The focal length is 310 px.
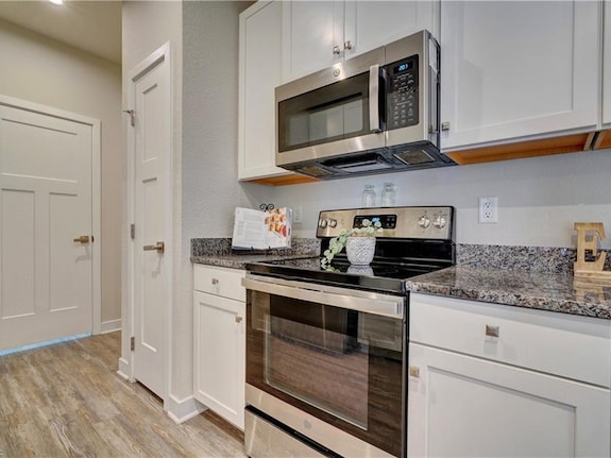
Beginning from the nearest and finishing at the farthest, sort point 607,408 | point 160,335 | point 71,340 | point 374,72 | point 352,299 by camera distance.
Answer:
point 607,408 < point 352,299 < point 374,72 < point 160,335 < point 71,340

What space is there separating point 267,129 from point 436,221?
3.49ft

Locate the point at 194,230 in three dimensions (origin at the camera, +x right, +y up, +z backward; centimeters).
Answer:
(-64, -1, -181)

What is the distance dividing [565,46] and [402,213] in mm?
830

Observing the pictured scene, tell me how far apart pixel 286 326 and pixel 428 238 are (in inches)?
30.1

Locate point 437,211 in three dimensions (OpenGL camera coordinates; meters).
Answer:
(0.62, 0.08, -1.47)

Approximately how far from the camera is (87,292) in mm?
3031

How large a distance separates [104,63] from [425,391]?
3922mm

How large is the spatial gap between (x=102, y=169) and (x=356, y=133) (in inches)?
113

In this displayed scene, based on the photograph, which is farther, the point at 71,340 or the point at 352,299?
the point at 71,340

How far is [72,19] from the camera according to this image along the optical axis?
257cm

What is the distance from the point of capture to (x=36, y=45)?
275 centimetres

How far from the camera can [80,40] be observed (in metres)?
2.86

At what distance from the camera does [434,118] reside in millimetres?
1234

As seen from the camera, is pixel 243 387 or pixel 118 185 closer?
pixel 243 387

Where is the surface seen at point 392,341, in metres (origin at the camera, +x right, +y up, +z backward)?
(0.28, -0.36, -1.00)

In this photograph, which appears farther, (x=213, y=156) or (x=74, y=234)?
(x=74, y=234)

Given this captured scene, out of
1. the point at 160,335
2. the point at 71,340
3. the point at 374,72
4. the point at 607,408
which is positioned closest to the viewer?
the point at 607,408

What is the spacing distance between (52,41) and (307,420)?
3.73 meters

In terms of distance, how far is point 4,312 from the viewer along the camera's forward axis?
2.58 metres

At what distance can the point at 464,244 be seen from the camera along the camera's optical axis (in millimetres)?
1448

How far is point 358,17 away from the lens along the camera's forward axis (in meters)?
1.43

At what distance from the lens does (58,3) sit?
235 cm
